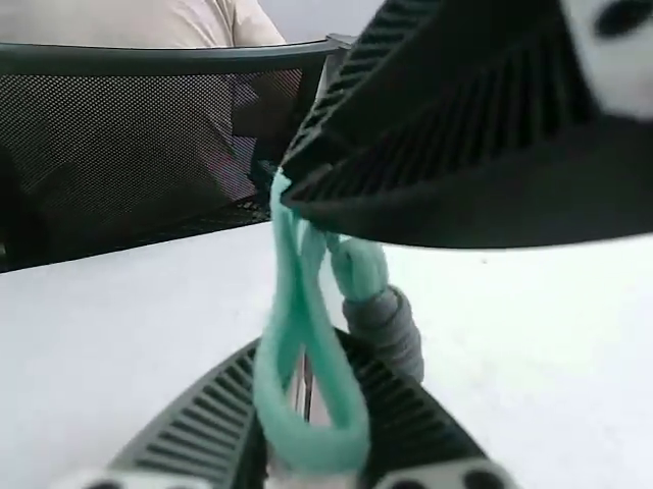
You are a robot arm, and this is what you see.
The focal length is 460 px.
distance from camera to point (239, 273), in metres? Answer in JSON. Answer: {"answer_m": 0.456}
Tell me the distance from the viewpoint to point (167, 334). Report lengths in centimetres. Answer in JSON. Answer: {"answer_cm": 38.3}
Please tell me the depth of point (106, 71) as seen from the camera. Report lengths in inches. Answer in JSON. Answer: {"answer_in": 22.4}
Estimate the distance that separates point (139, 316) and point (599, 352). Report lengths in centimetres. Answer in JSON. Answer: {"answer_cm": 38.4}
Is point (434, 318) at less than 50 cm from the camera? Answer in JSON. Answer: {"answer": true}
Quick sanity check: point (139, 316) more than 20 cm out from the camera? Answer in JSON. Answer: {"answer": true}
